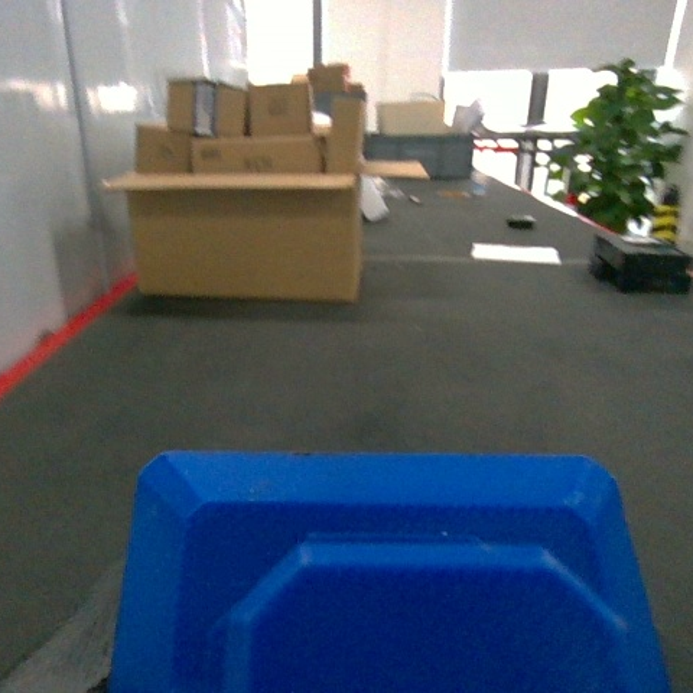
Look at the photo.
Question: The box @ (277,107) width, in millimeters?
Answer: ~121 mm

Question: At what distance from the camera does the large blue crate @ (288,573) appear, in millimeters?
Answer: ~58 mm

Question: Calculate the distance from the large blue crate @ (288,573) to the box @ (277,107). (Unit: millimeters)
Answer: ~1159 mm

